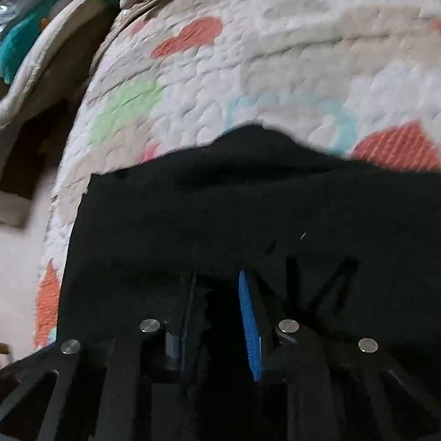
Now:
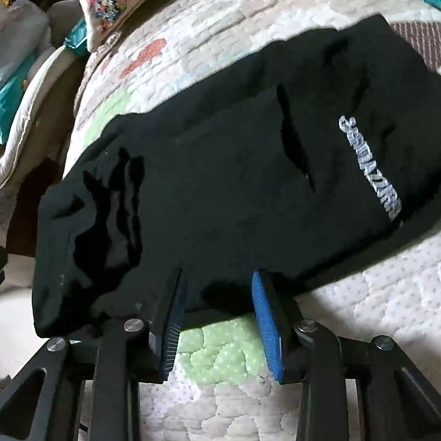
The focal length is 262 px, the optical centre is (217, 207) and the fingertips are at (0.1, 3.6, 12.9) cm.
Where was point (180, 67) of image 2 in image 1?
[236, 78]
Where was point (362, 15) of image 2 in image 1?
out of view
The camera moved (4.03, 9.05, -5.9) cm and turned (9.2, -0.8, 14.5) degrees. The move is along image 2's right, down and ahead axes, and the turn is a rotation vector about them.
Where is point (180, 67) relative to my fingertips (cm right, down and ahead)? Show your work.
Same point in image 1: (236, 78)
Lens distortion: too large to triangulate
Estimated depth ≈ 27.9 cm
Right of the camera ≈ -4.4 cm
Down from the camera ≈ -16.8 cm
From the fingertips = (right, down, depth) - fingertips = (-4.4, -16.8, 27.9) - (0.1, 3.6, 12.9) = (-4.5, -20.4, 15.0) cm
Between the fingers? no
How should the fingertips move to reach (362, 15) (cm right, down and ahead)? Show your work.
Same point in image 1: out of view, so can't triangulate
Estimated depth ≈ 16.7 cm
Right of the camera ≈ 13.7 cm
Down from the camera ≈ -18.1 cm
From the fingertips = (right, down, depth) - fingertips = (13.7, -18.1, 16.7) - (0.1, 3.6, 12.9) = (13.6, -21.7, 3.8) cm
Between the fingers? no
